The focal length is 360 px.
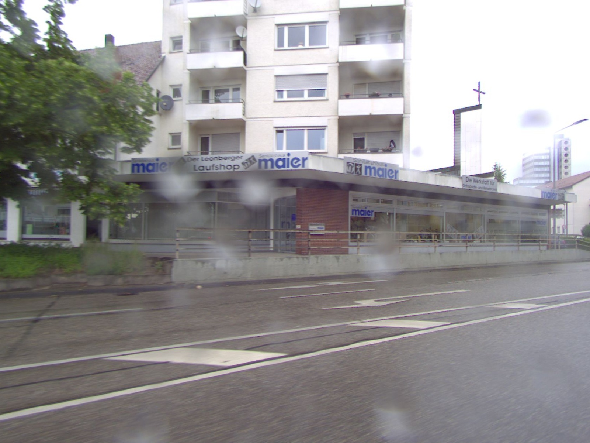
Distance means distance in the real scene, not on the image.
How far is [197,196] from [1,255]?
7404 mm

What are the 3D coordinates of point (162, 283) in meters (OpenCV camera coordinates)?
(-3.74, 1.68, 10.09)

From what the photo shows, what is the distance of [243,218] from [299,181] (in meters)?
3.54

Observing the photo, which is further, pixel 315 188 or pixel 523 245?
pixel 523 245

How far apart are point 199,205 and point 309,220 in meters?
5.03

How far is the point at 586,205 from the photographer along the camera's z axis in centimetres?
5752

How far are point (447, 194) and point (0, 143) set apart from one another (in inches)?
759

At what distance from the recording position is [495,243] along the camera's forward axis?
74.5 feet

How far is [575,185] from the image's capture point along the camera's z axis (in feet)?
190

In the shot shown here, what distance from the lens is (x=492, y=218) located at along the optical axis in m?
24.7

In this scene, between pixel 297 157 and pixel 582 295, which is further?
pixel 297 157

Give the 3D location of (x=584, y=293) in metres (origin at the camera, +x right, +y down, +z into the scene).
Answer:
(6.86, 1.64, 8.85)

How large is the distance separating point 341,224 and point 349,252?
7.53 ft

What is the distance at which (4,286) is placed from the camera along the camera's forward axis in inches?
343

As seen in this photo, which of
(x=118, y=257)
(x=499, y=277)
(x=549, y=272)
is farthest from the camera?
(x=549, y=272)

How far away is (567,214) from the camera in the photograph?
58.3m

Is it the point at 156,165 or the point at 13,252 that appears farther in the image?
the point at 156,165

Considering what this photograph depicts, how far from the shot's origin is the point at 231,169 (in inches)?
543

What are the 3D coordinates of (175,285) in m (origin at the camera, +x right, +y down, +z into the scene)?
(-3.37, 1.74, 10.09)

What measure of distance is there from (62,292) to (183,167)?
265 inches

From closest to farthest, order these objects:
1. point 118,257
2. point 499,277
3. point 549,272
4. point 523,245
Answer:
1. point 118,257
2. point 499,277
3. point 549,272
4. point 523,245

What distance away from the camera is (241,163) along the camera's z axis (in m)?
13.7

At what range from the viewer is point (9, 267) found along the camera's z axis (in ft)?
29.2
